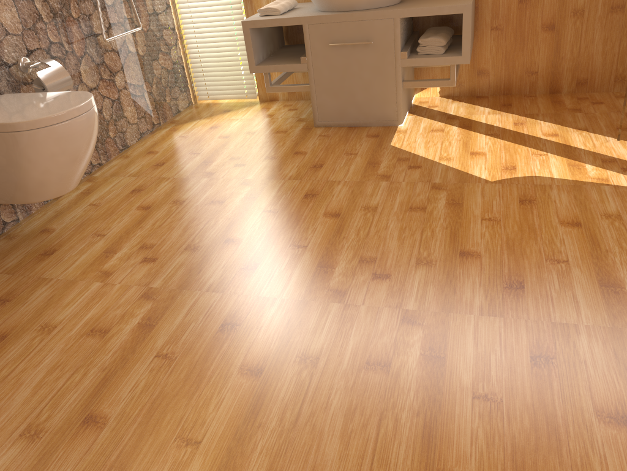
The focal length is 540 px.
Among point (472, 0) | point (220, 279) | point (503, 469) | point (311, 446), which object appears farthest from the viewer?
point (472, 0)

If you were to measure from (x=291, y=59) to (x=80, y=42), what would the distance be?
3.42 feet

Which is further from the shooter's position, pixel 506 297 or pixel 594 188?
pixel 594 188

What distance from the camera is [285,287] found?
170 cm

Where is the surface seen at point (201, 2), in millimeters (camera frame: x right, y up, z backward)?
(-687, 1421, -3320)

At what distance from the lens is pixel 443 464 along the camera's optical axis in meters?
1.10

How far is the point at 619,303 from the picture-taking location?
146cm

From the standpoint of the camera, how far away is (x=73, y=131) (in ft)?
6.19

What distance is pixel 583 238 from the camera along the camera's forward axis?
1.75 m

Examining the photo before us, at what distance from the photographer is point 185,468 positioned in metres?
1.16

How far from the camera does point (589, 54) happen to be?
2861 millimetres

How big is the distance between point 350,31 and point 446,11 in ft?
1.51

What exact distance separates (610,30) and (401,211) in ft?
5.57

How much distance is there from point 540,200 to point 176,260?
1.34 metres

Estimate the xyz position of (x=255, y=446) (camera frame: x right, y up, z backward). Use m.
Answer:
(-0.13, -0.46, -1.19)

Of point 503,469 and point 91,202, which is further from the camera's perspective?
point 91,202

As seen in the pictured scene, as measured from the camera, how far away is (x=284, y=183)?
2371 millimetres

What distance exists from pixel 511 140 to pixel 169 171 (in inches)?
64.0

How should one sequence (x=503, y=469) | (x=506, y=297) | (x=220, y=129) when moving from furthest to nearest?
1. (x=220, y=129)
2. (x=506, y=297)
3. (x=503, y=469)

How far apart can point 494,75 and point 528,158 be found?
93 cm

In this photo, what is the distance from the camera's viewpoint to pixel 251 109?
134 inches

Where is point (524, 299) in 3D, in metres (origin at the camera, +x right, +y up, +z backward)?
(0.59, -0.18, -1.52)

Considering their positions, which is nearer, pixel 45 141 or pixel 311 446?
pixel 311 446
